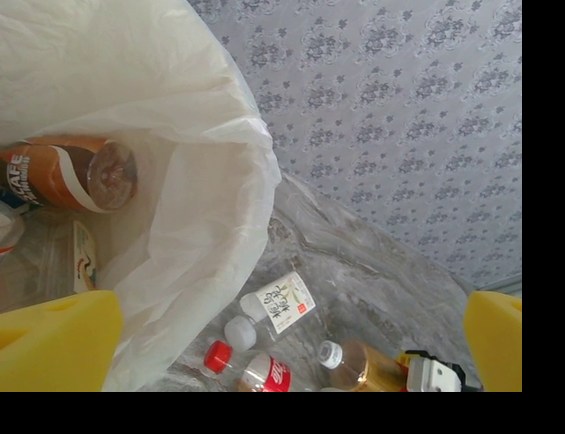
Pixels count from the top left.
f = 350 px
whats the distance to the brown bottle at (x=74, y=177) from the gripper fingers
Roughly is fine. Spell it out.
twenty-two centimetres
